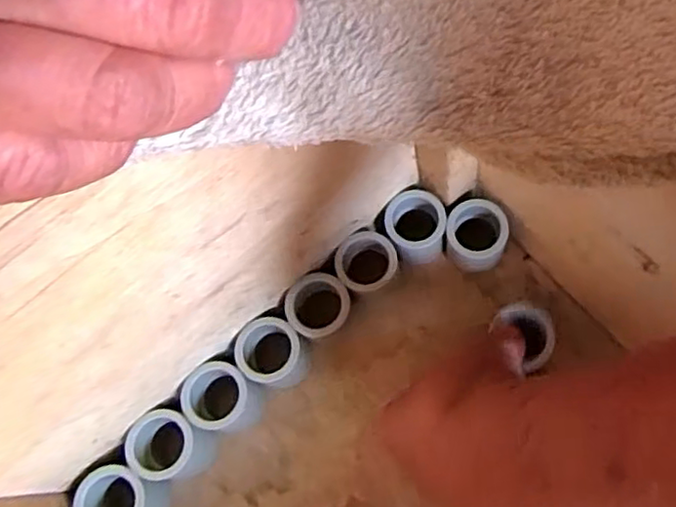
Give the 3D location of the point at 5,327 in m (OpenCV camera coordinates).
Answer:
(-0.091, 0.020, 0.198)

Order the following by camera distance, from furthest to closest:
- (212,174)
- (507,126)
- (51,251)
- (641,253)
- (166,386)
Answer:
(166,386), (641,253), (212,174), (51,251), (507,126)

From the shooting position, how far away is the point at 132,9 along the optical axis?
0.114 meters

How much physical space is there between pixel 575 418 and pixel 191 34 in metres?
0.108

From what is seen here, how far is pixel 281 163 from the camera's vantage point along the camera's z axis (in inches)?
9.22

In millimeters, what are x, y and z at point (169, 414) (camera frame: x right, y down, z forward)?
(-78, 76, 329)

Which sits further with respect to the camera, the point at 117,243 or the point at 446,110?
the point at 117,243

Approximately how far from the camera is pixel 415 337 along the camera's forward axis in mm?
357

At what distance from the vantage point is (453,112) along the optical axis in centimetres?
17.0

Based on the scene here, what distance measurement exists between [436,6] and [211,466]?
0.897 ft

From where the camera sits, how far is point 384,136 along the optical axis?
0.582 feet

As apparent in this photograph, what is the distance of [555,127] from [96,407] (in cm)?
21.9

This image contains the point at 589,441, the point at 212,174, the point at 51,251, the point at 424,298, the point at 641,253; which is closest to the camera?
the point at 589,441

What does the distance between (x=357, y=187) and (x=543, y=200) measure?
0.276ft

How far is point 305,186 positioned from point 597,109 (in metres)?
0.136

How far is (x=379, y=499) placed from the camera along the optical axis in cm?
33.4

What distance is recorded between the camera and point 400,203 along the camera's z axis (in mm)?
343

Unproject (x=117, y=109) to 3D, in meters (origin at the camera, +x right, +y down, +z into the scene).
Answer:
(-0.037, -0.025, 0.118)

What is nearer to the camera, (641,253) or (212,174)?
(212,174)

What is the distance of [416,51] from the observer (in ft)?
0.546

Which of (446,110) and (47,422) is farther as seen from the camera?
(47,422)

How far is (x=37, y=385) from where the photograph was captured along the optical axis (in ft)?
0.780

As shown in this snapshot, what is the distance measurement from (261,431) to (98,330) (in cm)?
14.2
